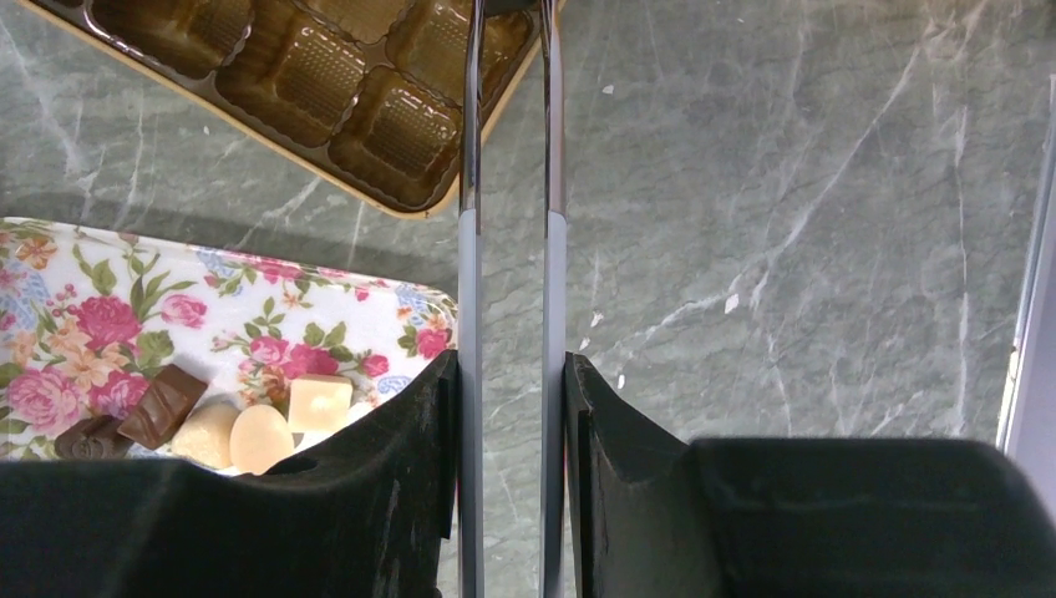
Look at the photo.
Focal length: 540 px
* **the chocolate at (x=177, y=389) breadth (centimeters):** 2
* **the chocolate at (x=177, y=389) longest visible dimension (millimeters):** 36
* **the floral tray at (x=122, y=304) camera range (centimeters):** 25
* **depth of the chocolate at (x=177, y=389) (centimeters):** 25
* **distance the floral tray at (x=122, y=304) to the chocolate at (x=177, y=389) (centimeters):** 5
